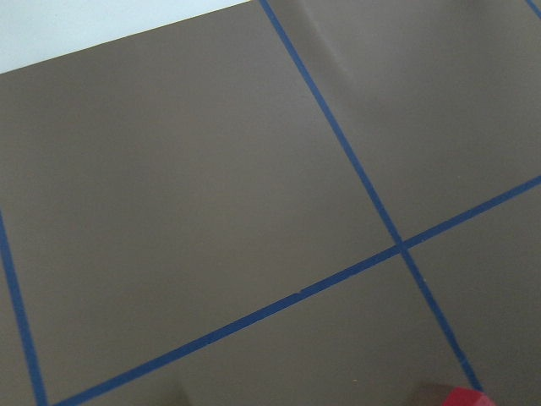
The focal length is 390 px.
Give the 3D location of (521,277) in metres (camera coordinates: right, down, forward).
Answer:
(0.298, 0.087, 0.464)

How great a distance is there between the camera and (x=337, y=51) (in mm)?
543

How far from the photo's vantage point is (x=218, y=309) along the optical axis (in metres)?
0.419

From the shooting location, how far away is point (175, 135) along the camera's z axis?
18.87 inches

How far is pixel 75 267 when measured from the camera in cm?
41.9

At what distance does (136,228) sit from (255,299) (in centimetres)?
15.4

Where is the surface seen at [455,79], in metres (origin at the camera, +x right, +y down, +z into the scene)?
(0.258, -0.175, 0.547)

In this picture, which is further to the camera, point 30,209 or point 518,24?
point 518,24

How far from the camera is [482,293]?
453 mm

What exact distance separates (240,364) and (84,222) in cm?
22.9

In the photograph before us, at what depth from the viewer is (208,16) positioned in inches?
21.32

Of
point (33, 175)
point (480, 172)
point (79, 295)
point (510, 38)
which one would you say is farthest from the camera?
point (510, 38)

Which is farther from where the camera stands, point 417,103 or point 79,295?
point 417,103

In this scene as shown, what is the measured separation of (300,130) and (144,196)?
0.206m

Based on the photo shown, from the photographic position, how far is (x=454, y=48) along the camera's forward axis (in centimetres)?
56.5

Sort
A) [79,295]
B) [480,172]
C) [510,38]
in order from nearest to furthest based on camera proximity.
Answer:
[79,295], [480,172], [510,38]

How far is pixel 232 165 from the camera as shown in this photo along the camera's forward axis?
474mm

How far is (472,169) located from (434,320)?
0.201 m

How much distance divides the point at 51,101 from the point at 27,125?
4.0 centimetres

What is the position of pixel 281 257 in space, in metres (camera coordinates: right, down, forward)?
(0.013, 0.060, 0.444)

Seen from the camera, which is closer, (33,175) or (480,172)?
(33,175)

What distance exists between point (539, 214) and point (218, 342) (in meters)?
0.424

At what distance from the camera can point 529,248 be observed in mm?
477
